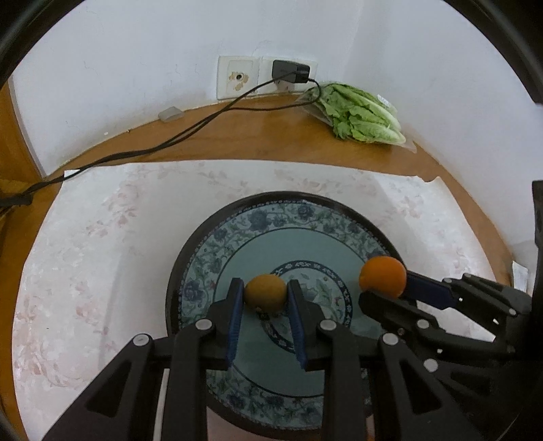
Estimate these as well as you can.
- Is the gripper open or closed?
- The gripper is closed around a small round object.
- The point at (243, 129) and the point at (259, 410): which one is nearer to the camera? Tell me briefly.
- The point at (259, 410) is closer to the camera.
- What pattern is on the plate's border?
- A floral pattern
- Camera-wise, the blue patterned plate at (217, 237) or the small yellow-brown fruit at (265, 292), which is closer? Tell me briefly.
- It looks like the small yellow-brown fruit is nearer.
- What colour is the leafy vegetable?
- Green
- Between the white flowered cloth at (85, 244) and the spot at (244, 136), which is further from where the shot was taken? Tell me briefly.
- Looks like the spot at (244, 136).
